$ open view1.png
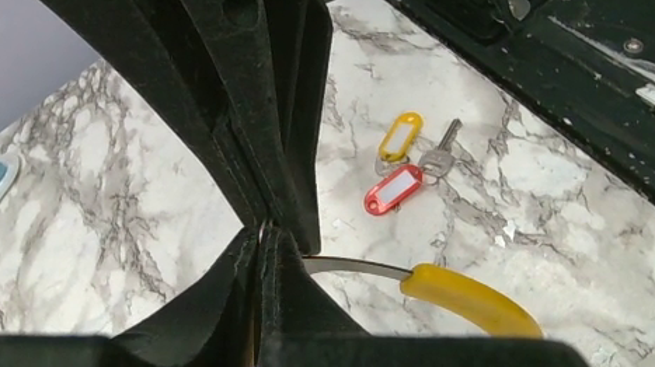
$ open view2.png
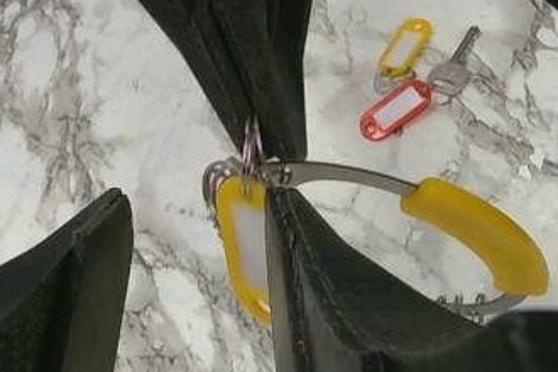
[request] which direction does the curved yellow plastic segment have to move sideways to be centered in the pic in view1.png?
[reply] left
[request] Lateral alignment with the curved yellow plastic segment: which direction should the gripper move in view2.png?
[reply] right
